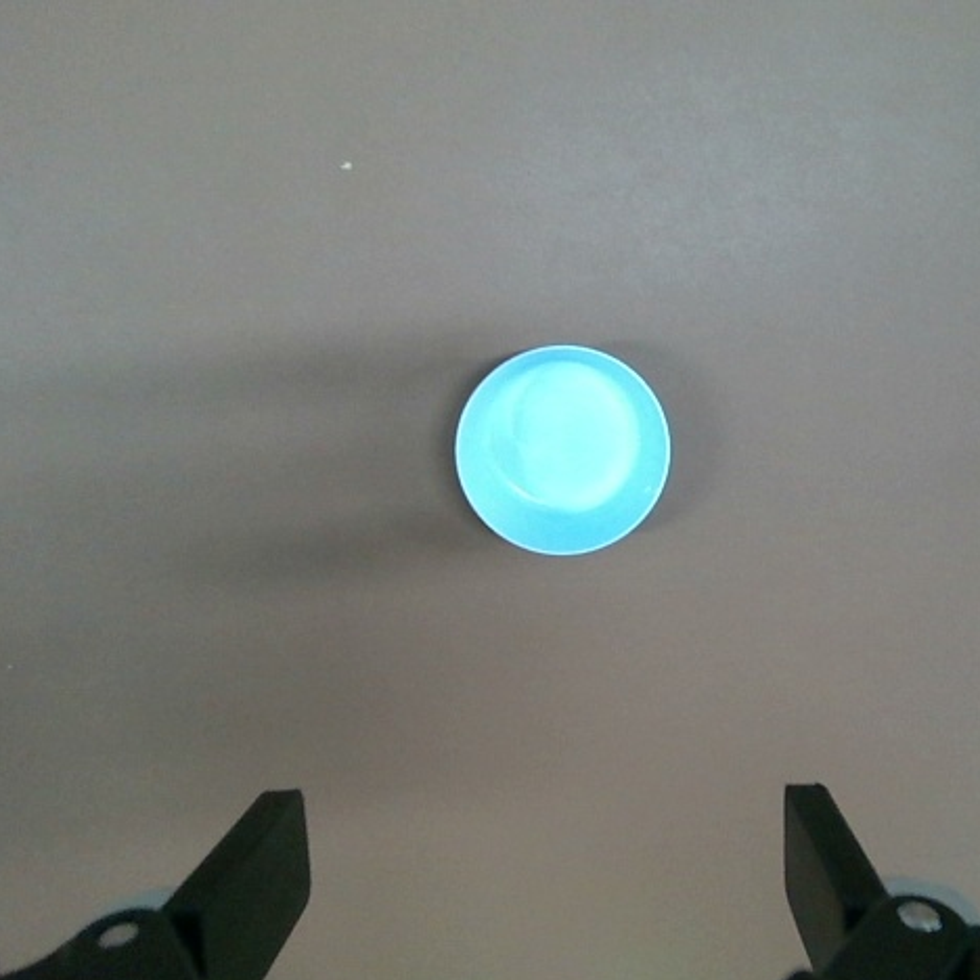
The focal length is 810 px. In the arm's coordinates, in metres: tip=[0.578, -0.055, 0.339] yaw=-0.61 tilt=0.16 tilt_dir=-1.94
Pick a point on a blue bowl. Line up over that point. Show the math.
Blue bowl: at (564, 434)
Where the gripper would land: (554, 453)
Offset right in the picture ≈ 0.006 m
Offset up in the picture ≈ 0.012 m
Picture right, in the arm's axes = (cos(yaw), sin(yaw)) = (cos(-0.61), sin(-0.61)) = (0.820, -0.573)
Picture up, in the arm's axes = (-sin(yaw), cos(yaw)) = (0.573, 0.820)
Move = offset right × picture right + offset up × picture up = 0.006 × (0.820, -0.573) + 0.012 × (0.573, 0.820) = (0.012, 0.006) m
New position = tip + move = (0.578, -0.055) + (0.012, 0.006) = (0.590, -0.049) m
Distance to move = √(0.012² + 0.006²) = 0.013 m
Lined up to begin with (within 0.02 m)? 0.013 < 0.02, so yes
